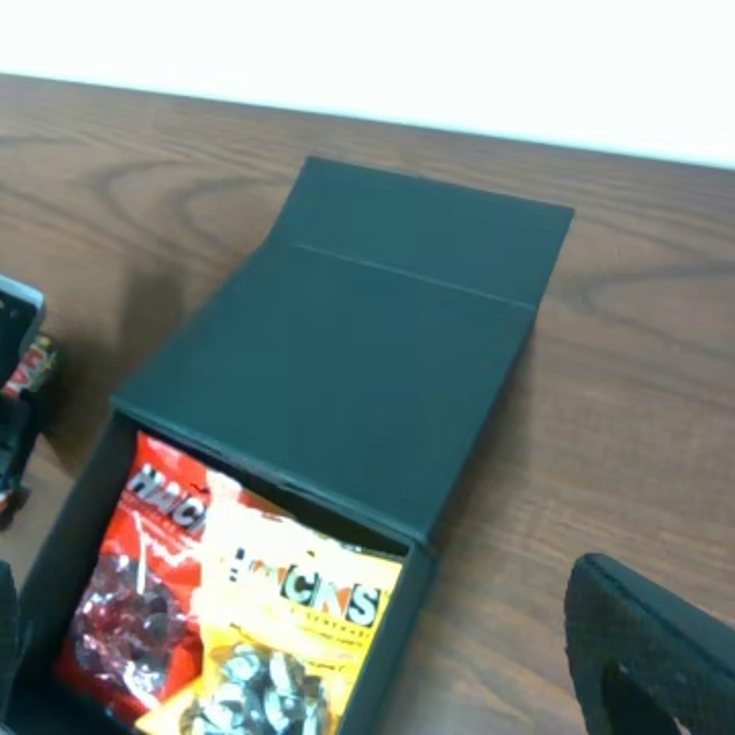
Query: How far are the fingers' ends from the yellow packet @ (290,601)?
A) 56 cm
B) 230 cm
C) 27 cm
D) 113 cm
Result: C)
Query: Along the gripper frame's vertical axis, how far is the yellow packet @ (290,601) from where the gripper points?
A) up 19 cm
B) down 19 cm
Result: B)
